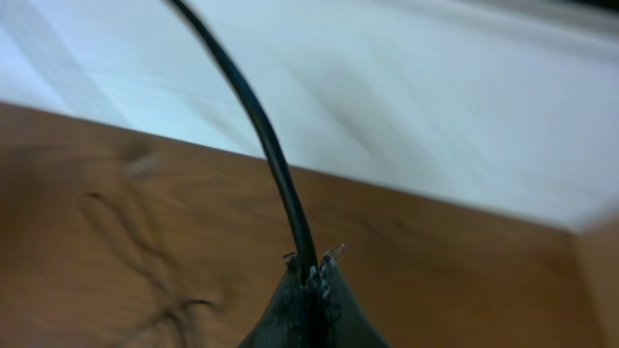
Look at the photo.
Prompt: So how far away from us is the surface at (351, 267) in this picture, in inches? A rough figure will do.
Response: 21 inches.

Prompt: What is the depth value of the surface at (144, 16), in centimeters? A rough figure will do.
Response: 40 centimeters.

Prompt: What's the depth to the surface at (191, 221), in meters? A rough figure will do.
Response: 0.54 meters.

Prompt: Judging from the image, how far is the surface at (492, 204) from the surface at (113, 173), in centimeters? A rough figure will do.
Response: 75 centimeters.

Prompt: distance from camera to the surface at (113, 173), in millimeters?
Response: 559 millimeters.

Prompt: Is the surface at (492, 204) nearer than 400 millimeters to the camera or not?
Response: No.

